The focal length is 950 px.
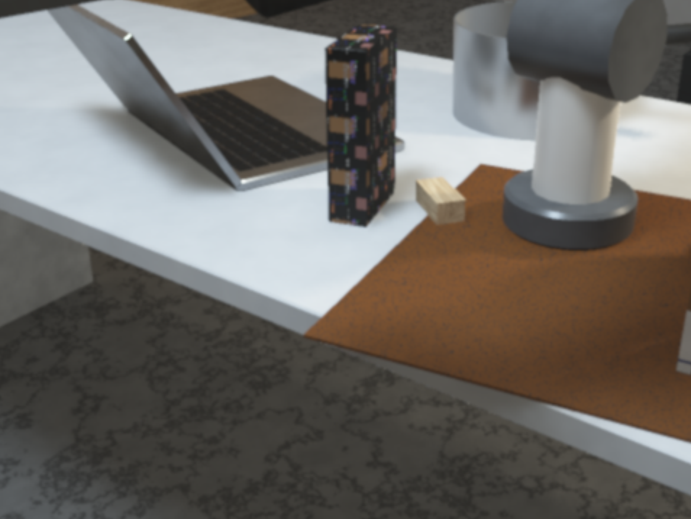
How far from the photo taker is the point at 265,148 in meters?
1.033

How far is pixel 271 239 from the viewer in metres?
0.864

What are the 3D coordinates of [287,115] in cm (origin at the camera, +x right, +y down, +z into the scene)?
(-6.9, -17.2, 113.4)

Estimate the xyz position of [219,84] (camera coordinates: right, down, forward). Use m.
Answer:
(-0.165, -0.229, 1.245)

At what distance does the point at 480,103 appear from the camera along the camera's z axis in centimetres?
109.2

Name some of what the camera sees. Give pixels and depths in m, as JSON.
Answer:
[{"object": "laptop", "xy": [233, 115], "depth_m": 1.136}, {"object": "block", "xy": [439, 200], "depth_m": 0.877}, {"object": "box", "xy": [361, 123], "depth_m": 0.838}]

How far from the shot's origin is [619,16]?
0.737m

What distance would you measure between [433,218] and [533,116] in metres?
0.253

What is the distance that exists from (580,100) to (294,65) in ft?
2.122

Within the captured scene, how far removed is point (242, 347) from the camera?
6.452 feet

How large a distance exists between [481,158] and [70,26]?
1.549ft

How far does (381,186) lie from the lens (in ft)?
2.982

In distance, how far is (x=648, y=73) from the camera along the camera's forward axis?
2.608ft

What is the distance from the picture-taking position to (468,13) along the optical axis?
3.835 feet

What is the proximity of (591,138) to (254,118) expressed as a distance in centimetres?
45.3

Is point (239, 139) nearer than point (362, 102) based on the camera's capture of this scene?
No
